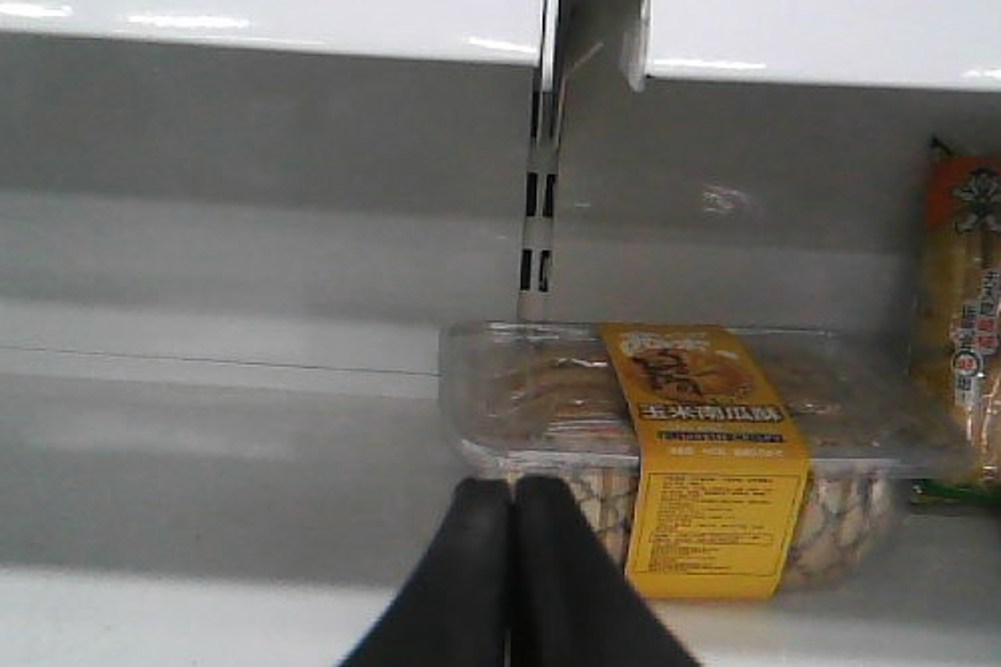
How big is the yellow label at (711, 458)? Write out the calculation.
True span ≈ 14.4 cm
Edges: (696, 327), (727, 598)
Span in the image = √((727 - 696)² + (598 - 327)²) = 273 px
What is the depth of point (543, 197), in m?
0.604
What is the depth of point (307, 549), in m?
0.498
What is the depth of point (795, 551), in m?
0.450
